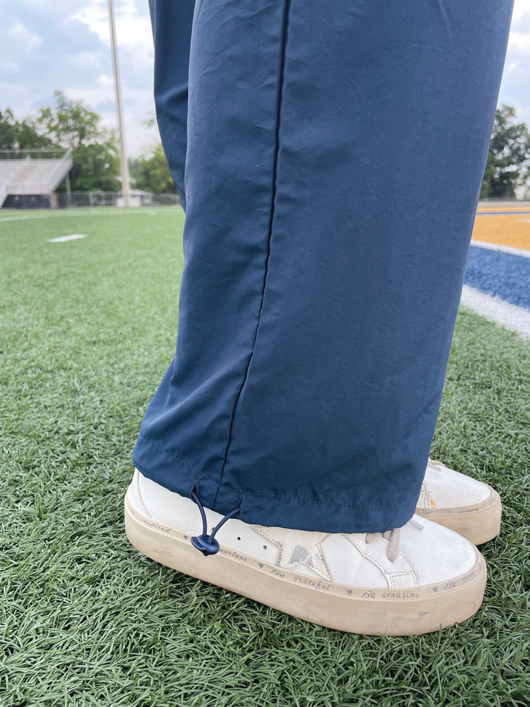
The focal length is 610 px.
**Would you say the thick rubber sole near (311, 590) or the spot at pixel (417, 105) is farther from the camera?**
the thick rubber sole near (311, 590)

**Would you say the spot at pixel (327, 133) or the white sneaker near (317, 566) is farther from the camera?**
the white sneaker near (317, 566)

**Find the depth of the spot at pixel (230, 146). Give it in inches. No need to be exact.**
15 inches

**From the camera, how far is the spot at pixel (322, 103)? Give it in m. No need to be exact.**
0.37 meters

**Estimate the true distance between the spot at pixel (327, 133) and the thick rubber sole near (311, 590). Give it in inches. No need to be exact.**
12 inches

